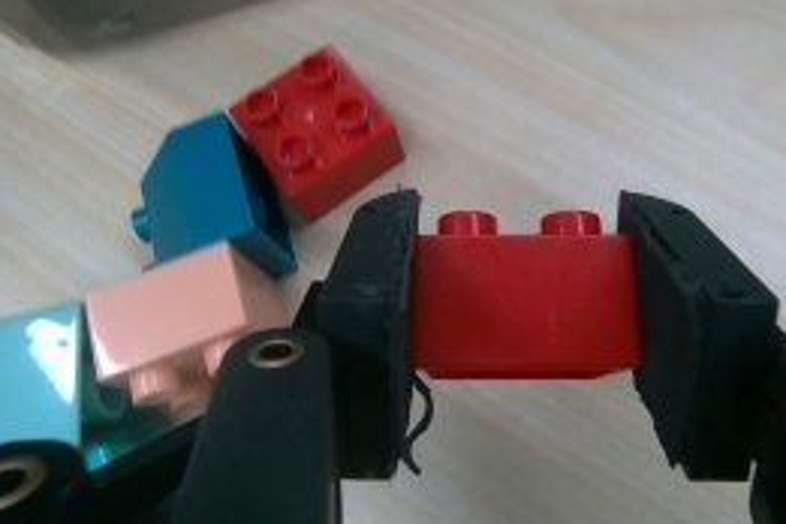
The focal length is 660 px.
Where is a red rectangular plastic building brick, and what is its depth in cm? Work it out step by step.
Location: (311, 118)
Endpoints: (280, 75), (360, 189)
Apparent size = √((360 − 280)² + (189 − 75)²) = 139 px
Actual size ≈ 3.5 cm
Distance = focal length × actual size / apparent size = 660 × 3.5 / 139 = 16.6 cm
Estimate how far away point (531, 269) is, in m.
0.09
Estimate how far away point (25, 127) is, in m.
0.19
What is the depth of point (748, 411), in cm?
7.6
